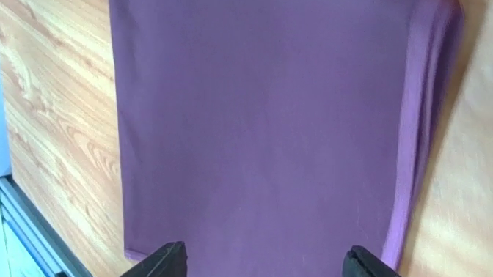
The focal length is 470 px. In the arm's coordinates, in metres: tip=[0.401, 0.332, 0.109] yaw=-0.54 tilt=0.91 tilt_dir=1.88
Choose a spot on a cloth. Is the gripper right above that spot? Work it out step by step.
Cloth: pixel (285, 58)
Spot straight below the gripper: (410, 185)
Offset right in the picture: about -0.075 m
Offset up in the picture: about 0.053 m
Picture right, in the arm's axes = (cos(yaw), sin(yaw)) = (cos(-0.54), sin(-0.54)) = (0.858, -0.514)
Picture up, in the arm's axes = (-sin(yaw), cos(yaw)) = (0.514, 0.858)
Move = offset right * picture right + offset up * picture up = -0.075 * (0.858, -0.514) + 0.053 * (0.514, 0.858) = (-0.037, 0.084) m
New position = tip + move = (0.401, 0.332) + (-0.037, 0.084) = (0.364, 0.416) m
Length of the move = sqrt((-0.037)^2 + 0.084^2) = 0.092 m
Lined up (within 0.02 m)? 0.092 >= 0.02, so no
